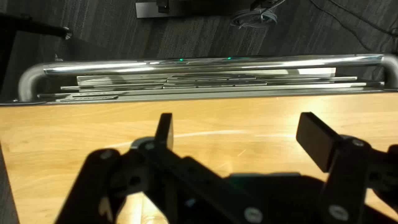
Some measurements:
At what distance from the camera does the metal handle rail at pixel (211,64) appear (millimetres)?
370 millimetres
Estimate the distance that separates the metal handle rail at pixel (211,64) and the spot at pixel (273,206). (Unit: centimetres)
31.1 centimetres
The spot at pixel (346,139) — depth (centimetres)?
12.3 centimetres
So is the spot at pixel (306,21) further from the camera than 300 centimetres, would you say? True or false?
false
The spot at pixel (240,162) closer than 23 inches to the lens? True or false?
true
